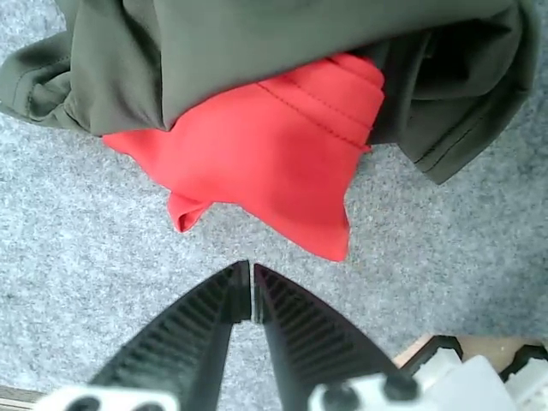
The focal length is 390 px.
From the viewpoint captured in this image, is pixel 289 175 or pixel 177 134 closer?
pixel 289 175

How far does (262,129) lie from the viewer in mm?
137

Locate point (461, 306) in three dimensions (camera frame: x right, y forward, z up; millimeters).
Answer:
(112, 231, -60)

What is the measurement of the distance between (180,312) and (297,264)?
5.27 inches

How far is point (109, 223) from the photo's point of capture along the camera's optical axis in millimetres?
237

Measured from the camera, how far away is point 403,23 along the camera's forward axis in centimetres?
11.6

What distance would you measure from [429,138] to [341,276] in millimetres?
94

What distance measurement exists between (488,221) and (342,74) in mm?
146

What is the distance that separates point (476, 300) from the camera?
229 mm

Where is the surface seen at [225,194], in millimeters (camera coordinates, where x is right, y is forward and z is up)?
(-20, 167, 5)

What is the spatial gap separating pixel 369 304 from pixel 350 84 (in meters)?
0.157

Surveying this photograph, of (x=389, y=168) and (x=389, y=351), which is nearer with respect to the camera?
(x=389, y=168)

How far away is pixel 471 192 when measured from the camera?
0.212 m

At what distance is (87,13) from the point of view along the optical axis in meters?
0.158

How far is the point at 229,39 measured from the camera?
130mm

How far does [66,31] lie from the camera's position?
0.644 ft
